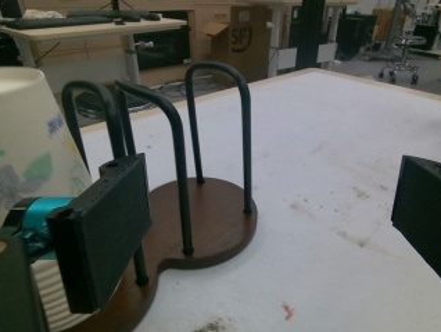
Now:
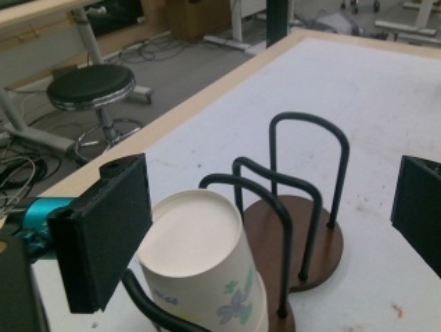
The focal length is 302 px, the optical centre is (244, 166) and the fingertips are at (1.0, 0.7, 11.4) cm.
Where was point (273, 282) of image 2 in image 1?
[151, 251]
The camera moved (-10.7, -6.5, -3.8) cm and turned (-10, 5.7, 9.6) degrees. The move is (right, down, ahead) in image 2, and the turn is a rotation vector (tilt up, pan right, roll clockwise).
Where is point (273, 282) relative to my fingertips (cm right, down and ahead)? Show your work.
In image 1: (151, 251)
Lens distortion: small
With the camera's turn undone = (151, 251) rotated by (10, -5.7, -9.6) degrees = (133, 215)
Shift in x = 133 - 273 = -140 px
Pixels from centre = 133 - 244 = -111 px
Depth = (focal length * move right - pixels from centre * move ahead) / shift = (302 * (-10.7) - (-111) * (-3.8)) / (-140) = (-3231.4 - 421.8) / (-140) = -3653.2 / (-140) = 26.1 cm
Right of the camera = (x - centre x) * depth / focal length = (273 - 244) * 26.1 / 302 = 2.5 cm
Down from the camera = (y - centre y) * depth / focal length = (282 - 166) * 26.1 / 302 = 10.0 cm
Offset = (right, down, depth) - fingertips = (2.5, 10.0, 26.1) - (1.0, 0.7, 11.4) = (1.5, 9.3, 14.7) cm
Is that point where the fingertips would close? no
